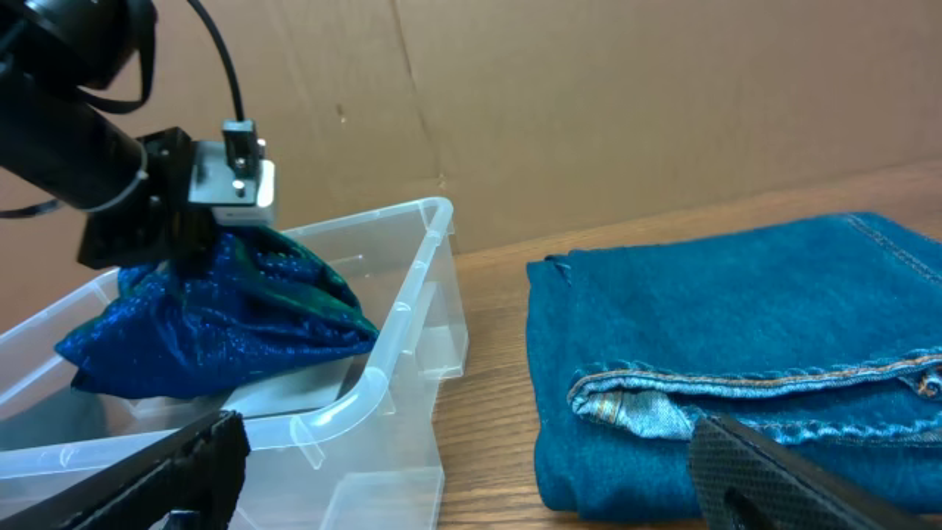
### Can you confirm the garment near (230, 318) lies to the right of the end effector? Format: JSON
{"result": false}

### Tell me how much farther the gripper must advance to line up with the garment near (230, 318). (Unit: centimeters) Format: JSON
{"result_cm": 23}

